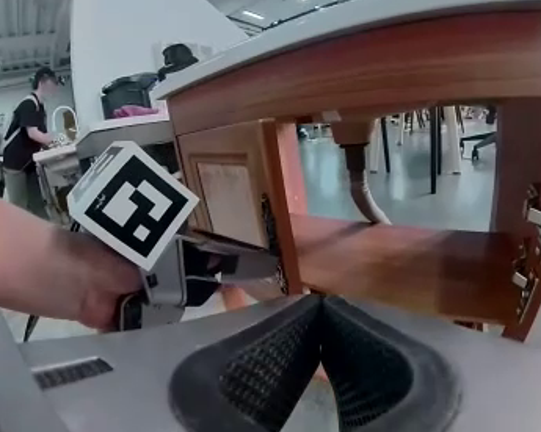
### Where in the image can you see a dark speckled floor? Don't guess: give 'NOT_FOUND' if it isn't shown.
NOT_FOUND

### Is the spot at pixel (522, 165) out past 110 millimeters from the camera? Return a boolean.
true

